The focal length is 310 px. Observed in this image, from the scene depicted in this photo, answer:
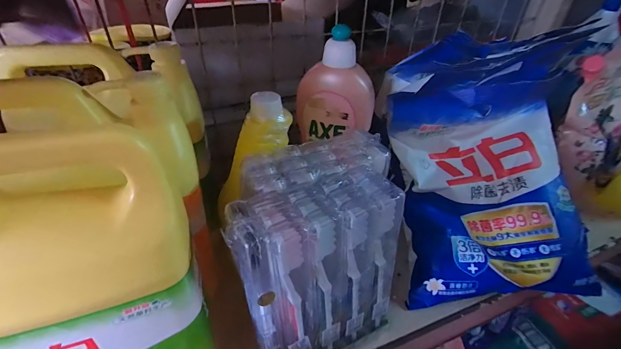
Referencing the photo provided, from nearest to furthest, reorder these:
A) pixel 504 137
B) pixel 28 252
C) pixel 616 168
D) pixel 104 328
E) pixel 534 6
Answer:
pixel 28 252, pixel 104 328, pixel 504 137, pixel 616 168, pixel 534 6

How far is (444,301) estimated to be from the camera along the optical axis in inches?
14.45

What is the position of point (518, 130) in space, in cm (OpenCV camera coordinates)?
(29.5, -6.3, 44.6)

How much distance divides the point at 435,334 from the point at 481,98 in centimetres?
28.8

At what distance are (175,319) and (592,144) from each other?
651 mm

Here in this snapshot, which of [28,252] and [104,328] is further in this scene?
[104,328]

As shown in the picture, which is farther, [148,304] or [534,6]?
[534,6]

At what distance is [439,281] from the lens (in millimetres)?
366

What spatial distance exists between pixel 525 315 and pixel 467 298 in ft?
1.631

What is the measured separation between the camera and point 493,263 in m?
0.376

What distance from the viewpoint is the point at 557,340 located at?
652 mm

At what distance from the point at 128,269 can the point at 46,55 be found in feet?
0.771

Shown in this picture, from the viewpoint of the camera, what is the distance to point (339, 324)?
292 millimetres

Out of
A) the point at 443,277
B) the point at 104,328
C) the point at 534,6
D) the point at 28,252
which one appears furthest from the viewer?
the point at 534,6

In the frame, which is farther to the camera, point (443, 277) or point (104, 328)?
point (443, 277)

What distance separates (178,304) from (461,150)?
0.396 metres

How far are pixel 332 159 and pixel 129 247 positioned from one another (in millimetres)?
169

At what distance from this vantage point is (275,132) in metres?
0.316

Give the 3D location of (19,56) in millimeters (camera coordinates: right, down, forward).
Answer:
(-263, -107, 284)

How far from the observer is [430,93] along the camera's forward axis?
1.243 ft

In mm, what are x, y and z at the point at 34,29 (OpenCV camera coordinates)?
(-277, -146, 315)

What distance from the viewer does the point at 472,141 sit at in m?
0.445

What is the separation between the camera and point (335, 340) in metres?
0.308
